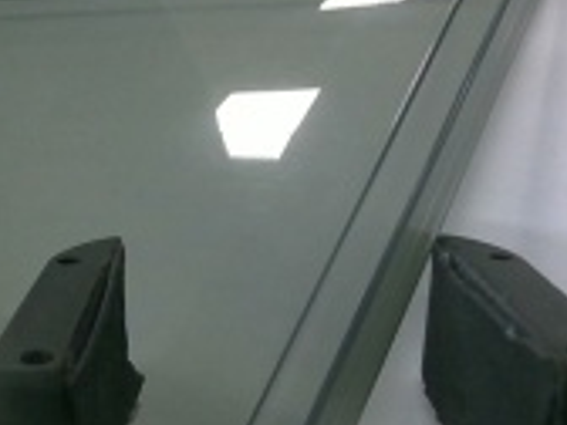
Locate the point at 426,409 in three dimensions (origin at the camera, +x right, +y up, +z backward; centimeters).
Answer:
(1.8, -2.6, -9.6)

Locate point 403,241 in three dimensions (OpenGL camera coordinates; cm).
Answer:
(1.6, -0.4, -10.1)

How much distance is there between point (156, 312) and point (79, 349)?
1.92 inches

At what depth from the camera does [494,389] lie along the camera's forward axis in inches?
3.00

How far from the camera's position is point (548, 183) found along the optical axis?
0.119 meters

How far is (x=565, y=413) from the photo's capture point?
0.218 ft

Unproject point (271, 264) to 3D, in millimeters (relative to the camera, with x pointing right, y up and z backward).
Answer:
(-2, -8, -112)

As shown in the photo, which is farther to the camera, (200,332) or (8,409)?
(200,332)

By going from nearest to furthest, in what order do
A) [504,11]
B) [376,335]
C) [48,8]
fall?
[376,335] < [504,11] < [48,8]

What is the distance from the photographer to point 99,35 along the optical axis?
0.617 feet

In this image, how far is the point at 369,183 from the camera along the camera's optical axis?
113 mm

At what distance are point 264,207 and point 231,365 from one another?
0.099ft

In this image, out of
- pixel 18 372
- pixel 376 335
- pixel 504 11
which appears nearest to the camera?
pixel 18 372

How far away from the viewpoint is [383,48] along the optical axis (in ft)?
0.443

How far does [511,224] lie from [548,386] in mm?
53

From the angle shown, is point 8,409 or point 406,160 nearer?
point 8,409

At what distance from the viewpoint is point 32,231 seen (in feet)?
0.512

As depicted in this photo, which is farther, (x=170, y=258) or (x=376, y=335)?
(x=170, y=258)

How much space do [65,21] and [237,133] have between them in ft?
0.281

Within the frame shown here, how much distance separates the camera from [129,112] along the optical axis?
0.165m

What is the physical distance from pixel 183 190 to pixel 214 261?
0.023 metres

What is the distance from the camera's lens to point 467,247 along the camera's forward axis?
0.298 ft
